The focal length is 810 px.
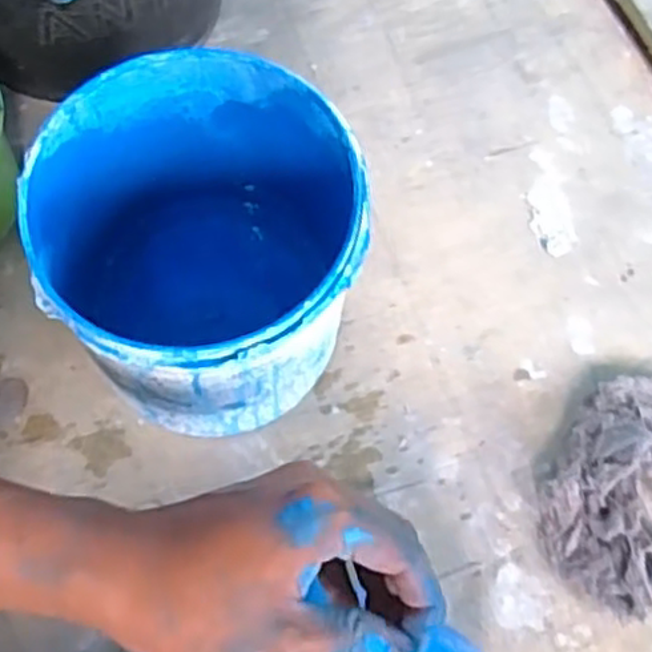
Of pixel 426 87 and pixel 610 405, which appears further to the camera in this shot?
pixel 426 87

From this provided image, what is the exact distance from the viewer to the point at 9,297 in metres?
0.57

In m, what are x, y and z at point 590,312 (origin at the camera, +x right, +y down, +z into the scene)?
(0.181, -0.014, 0.593)

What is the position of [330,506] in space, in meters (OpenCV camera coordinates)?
(0.000, 0.069, 0.350)

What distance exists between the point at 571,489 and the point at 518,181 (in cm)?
22.0

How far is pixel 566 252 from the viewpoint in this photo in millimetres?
606

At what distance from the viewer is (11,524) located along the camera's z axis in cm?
32.8

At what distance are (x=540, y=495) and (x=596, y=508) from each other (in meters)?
0.03

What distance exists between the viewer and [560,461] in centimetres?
55.3

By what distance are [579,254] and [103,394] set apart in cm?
35.1

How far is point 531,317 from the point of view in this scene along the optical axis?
0.59 meters

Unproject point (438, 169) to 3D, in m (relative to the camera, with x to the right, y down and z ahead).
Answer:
(0.086, -0.122, 0.621)

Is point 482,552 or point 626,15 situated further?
point 626,15

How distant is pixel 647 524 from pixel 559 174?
0.806 ft

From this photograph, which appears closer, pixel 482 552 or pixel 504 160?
pixel 482 552

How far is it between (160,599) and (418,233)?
0.34 m

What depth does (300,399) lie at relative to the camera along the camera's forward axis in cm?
56.5

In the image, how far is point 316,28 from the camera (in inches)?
25.83

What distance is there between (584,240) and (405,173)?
137 millimetres

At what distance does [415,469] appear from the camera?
55.8 cm

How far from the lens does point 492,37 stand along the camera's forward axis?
660 mm
